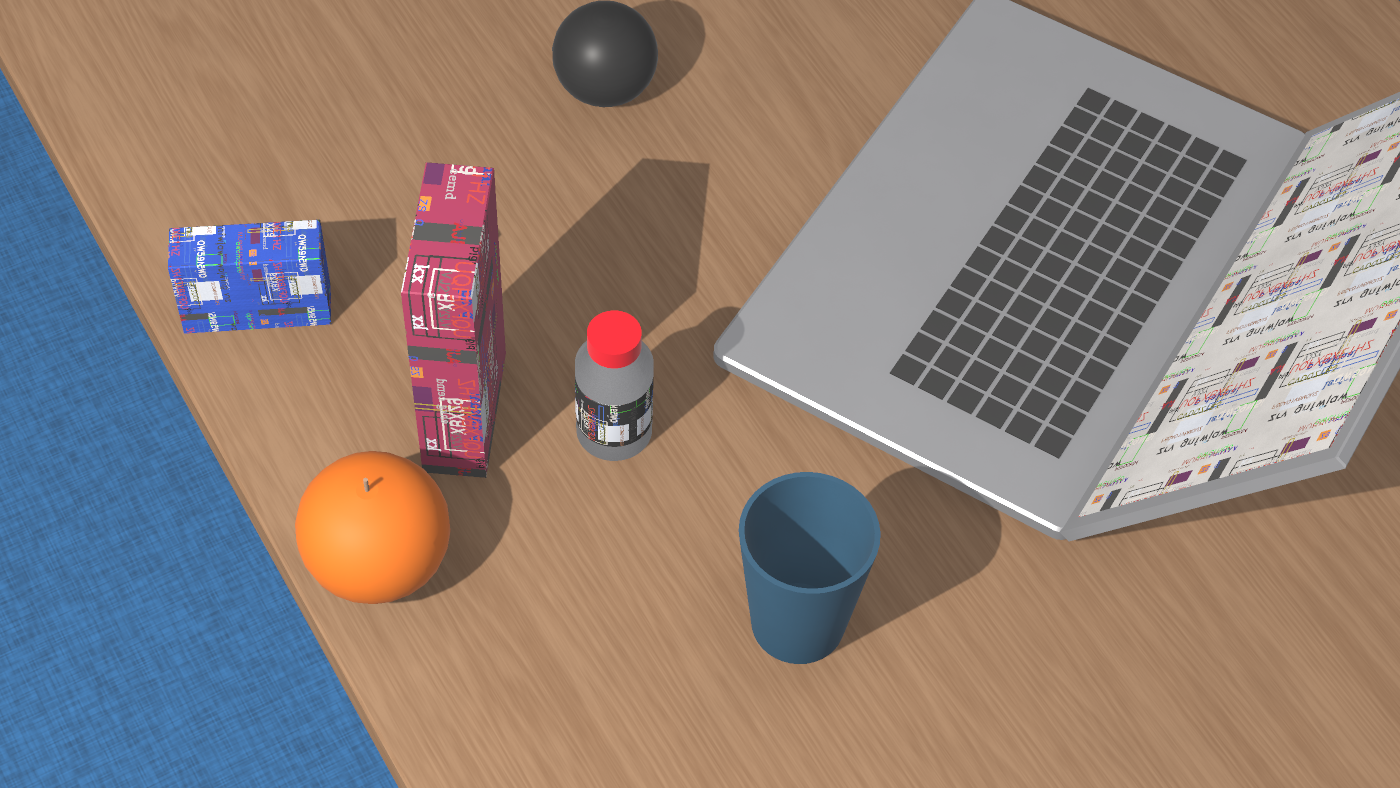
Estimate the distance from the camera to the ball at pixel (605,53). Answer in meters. 1.50 meters
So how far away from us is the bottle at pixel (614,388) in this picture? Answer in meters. 1.34 meters
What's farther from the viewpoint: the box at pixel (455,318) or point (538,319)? Point (538,319)
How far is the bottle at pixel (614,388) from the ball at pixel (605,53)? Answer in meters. 0.26 meters
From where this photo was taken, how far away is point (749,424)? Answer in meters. 1.42 meters
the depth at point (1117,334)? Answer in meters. 1.45 meters
